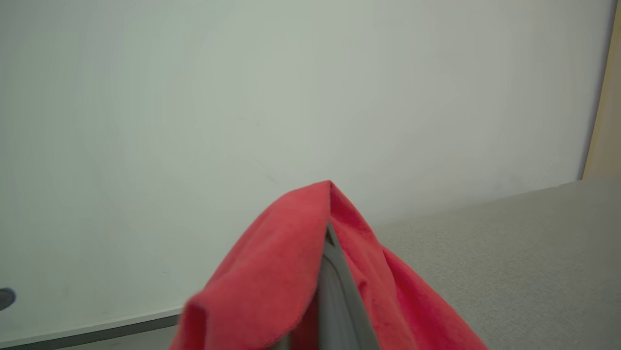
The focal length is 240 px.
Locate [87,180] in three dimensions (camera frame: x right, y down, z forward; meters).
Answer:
(-0.573, -0.035, 0.586)

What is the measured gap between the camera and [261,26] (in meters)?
0.58

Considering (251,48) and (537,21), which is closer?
(251,48)

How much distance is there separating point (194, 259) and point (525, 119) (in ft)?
4.07

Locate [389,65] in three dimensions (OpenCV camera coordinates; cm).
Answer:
(22.5, -36.9, 67.6)

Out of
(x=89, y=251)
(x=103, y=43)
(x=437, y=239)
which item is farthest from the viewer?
(x=89, y=251)

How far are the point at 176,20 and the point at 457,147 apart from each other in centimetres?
89.6

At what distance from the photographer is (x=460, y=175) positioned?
84.6cm

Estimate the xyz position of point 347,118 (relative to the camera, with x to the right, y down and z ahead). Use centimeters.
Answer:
(10.6, -22.0, 69.7)

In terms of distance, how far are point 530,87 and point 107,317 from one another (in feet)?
5.24

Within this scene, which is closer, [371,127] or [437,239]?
[437,239]

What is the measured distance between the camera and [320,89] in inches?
25.86

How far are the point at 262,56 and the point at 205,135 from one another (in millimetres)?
251

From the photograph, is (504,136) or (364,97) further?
(504,136)

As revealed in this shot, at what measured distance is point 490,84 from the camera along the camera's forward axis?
76.2 cm

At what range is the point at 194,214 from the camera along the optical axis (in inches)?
26.63

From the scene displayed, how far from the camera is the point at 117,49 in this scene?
1.724ft

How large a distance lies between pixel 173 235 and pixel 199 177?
0.19 m

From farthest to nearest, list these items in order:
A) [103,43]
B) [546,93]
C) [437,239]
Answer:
1. [546,93]
2. [103,43]
3. [437,239]

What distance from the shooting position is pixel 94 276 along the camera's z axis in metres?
0.66

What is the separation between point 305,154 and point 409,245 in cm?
39.5

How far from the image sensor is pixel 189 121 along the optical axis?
60.7 centimetres

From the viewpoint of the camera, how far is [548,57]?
0.78 metres
